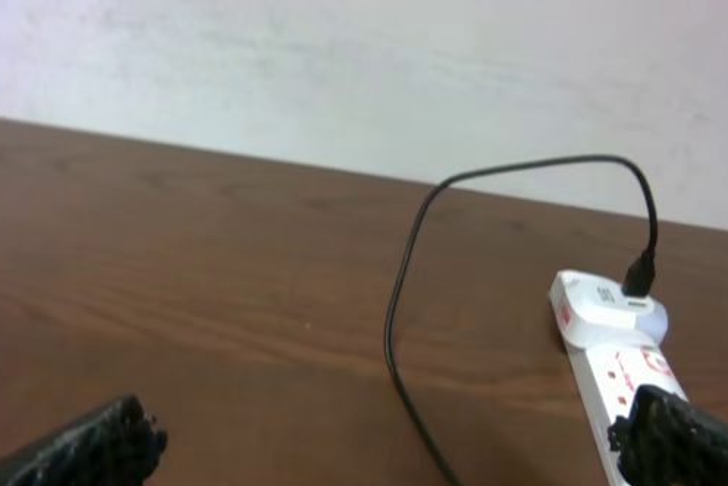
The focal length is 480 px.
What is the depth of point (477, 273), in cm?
44.2
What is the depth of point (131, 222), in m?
0.47
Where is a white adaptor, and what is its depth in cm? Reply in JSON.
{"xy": [611, 323], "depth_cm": 33.4}
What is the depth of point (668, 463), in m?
0.07
